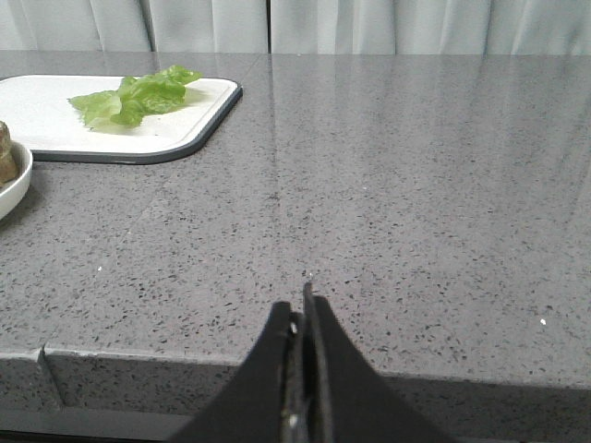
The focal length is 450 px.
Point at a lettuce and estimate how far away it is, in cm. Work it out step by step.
Location: (157, 92)
Opposite edges: (82, 120), (200, 74)
Span in the image = √((200 - 82)² + (120 - 74)²) = 127 px
True span ≈ 13.3 cm
Distance from the camera = focal length · true span / span in the image = 450 · 13.3 / 127 = 47.1 cm
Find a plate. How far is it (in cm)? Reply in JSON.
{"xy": [38, 113], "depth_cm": 46.6}
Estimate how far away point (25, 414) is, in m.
0.213
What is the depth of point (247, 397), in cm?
7.2
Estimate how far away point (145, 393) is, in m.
0.204
